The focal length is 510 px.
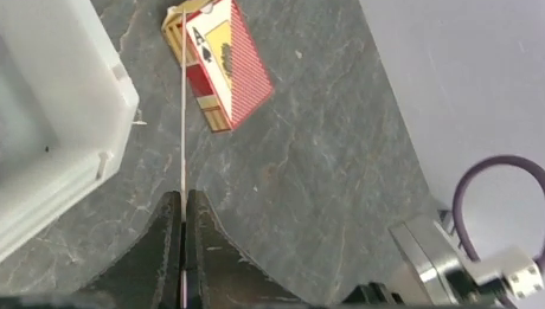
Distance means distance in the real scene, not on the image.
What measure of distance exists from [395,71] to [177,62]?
0.375 metres

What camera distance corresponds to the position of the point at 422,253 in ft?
0.982

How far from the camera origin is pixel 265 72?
0.420m

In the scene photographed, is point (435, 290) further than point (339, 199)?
No

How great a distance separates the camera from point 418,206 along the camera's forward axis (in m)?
0.676

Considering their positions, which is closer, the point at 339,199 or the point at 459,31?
the point at 339,199

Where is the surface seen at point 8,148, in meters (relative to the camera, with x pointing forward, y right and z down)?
(0.264, -0.145, -0.003)

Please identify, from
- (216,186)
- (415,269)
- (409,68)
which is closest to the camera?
(415,269)

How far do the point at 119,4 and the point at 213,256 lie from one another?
0.285m

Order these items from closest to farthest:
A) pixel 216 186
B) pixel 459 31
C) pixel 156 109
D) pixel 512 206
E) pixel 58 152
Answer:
pixel 58 152
pixel 156 109
pixel 216 186
pixel 459 31
pixel 512 206

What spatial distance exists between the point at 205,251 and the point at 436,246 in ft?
0.755

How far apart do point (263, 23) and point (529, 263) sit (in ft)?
0.918

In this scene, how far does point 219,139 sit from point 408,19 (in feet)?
1.093

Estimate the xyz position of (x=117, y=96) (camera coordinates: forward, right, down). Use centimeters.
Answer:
(23.9, -7.5, -2.8)

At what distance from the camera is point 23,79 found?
0.271 metres

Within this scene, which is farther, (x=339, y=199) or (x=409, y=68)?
(x=409, y=68)

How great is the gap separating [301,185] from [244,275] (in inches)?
15.78

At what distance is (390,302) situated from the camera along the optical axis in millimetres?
330

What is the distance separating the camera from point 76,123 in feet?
0.879

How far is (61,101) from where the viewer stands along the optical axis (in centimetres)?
26.4

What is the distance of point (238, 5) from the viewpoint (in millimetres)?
432

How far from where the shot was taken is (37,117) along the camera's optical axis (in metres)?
0.277

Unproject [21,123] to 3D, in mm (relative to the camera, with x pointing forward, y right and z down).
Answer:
(271, -142, -17)
